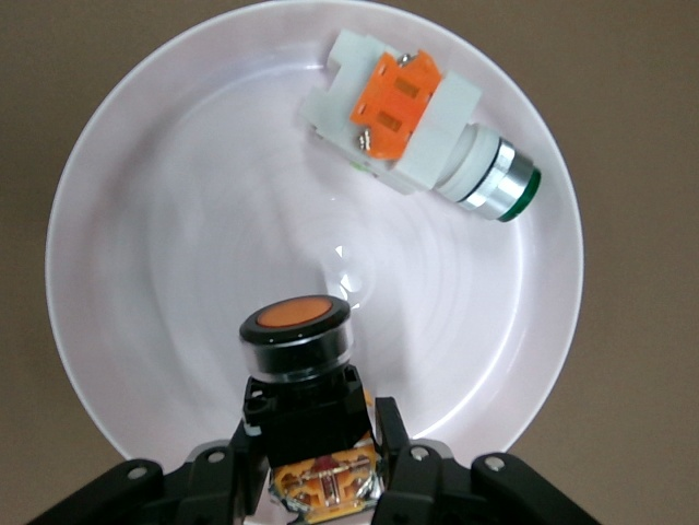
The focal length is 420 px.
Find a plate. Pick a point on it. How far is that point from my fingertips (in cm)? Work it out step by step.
Where the fingertips would meet: pixel (324, 418), depth ≈ 16.4 cm
Plate: pixel (204, 208), depth ≈ 15.0 cm
Ahead = object depth − fingertip depth = 15.0 − 16.4 = -1.4 cm
Right of the fingertips ≈ -4.1 cm
Down from the fingertips ≈ -8.0 cm
Total distance = √(ahead² + right² + down²) = √((-1.4)² + (-4.1)² + (-8.0)²) = 9.1 cm
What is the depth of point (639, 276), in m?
0.183
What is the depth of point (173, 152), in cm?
14.4
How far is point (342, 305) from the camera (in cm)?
13.2
